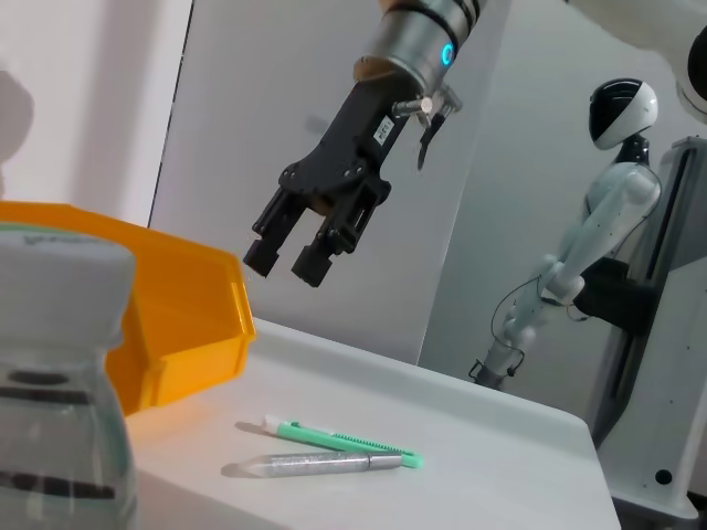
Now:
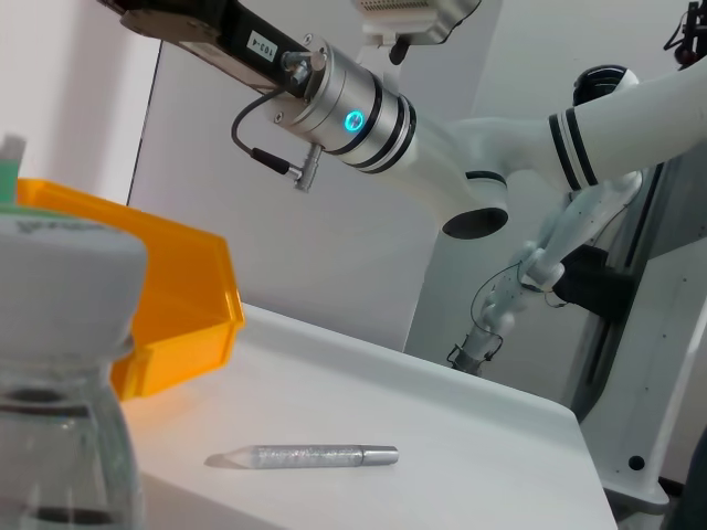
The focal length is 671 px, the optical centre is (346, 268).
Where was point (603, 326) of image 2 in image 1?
[626, 339]
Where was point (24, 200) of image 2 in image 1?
[44, 221]
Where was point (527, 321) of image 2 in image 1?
[549, 336]
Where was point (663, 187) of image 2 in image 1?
[682, 198]
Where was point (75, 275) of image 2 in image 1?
[70, 278]
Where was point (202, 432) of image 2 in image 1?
[216, 440]
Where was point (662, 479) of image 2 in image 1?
[691, 494]
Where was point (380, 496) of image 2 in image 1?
[386, 501]
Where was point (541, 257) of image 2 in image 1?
[561, 271]
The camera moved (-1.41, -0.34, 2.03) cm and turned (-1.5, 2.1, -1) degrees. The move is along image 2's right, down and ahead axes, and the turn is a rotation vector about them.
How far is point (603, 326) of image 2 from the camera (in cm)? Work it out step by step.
Same point in image 1: (626, 339)
Lens distortion: small
With the camera's turn undone = (626, 339) rotated by (1.5, -2.1, 1) degrees = (596, 325)
Disparity in x = 596 - 603 = -7 px, too small to triangulate
Estimated depth ≈ 198.1 cm
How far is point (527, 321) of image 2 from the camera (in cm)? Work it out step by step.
Same point in image 1: (549, 336)
Lens distortion: small
With the camera's turn undone = (549, 336) rotated by (1.5, -2.1, 1) degrees = (521, 321)
Disparity in x = 521 - 527 = -6 px, too small to triangulate
Estimated depth ≈ 217.4 cm
